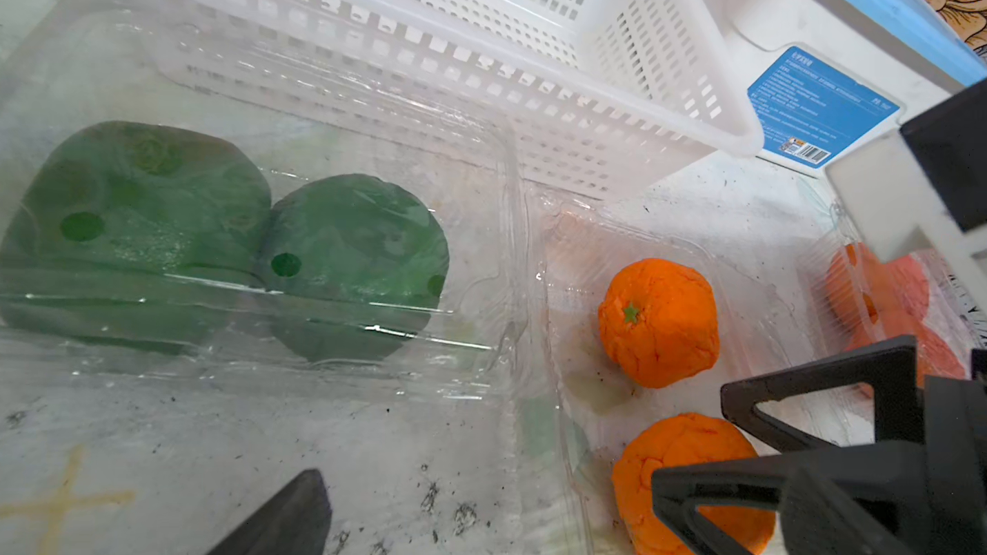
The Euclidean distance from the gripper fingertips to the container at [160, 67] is 25.5 centimeters.
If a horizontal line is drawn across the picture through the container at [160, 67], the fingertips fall below it.
